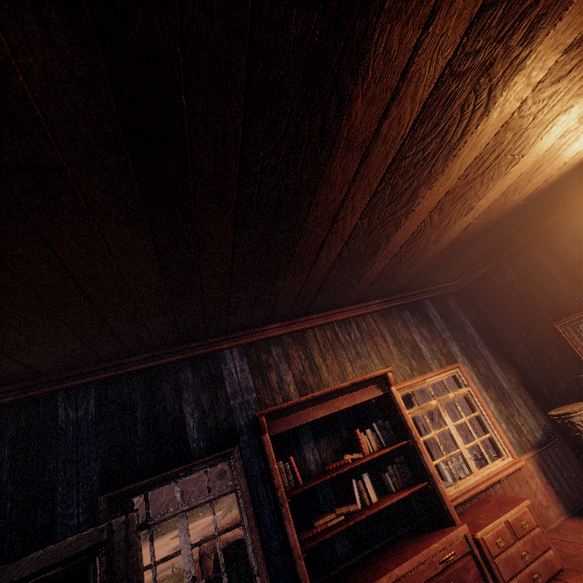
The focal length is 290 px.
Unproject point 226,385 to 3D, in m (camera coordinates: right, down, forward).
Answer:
(-0.93, 1.35, 4.18)

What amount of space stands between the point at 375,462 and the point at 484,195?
12.3 ft

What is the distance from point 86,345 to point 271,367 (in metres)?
2.40

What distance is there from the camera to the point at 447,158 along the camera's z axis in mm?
2631

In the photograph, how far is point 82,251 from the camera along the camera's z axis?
2.15m

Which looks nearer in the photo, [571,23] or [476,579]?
[571,23]

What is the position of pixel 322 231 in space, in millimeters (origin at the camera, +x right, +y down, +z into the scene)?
(319, -606, 2961)

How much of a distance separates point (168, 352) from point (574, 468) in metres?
6.57

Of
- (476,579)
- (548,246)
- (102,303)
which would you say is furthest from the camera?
(548,246)

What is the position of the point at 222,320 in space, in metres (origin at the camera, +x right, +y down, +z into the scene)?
(-0.94, 0.39, 3.97)

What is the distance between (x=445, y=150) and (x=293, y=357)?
3.34m

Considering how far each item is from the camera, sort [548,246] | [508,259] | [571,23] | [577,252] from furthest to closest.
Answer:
[508,259] → [548,246] → [577,252] → [571,23]

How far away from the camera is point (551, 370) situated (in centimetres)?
487

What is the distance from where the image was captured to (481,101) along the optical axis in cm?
219

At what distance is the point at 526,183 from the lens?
3520mm

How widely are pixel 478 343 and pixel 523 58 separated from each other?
483 centimetres

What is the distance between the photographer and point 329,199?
2562 millimetres

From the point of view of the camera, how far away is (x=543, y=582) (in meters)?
3.21

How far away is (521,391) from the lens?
5219mm

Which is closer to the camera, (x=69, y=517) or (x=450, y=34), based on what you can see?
(x=450, y=34)

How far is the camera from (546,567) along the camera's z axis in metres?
3.29

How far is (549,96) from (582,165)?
191 centimetres

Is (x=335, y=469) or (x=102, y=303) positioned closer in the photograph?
(x=102, y=303)
